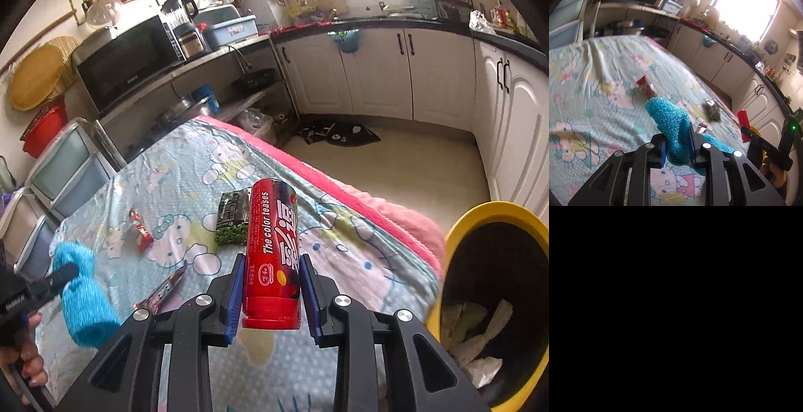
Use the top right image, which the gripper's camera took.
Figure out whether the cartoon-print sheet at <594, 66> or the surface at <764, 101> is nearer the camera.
cartoon-print sheet at <594, 66>
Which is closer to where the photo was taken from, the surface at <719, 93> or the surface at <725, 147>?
surface at <725, 147>
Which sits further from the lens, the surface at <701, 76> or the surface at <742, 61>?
surface at <701, 76>
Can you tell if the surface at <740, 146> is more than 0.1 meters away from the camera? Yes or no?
Yes.
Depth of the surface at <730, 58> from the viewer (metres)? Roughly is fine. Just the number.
1.15
